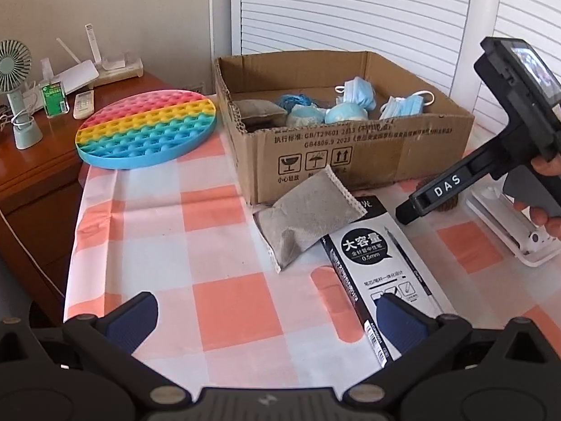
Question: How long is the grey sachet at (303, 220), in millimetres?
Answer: 78 millimetres

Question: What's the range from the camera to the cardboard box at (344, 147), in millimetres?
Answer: 290 millimetres

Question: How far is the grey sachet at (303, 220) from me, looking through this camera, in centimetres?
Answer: 26.1 centimetres

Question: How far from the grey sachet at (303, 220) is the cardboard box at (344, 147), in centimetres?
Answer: 8.1 centimetres

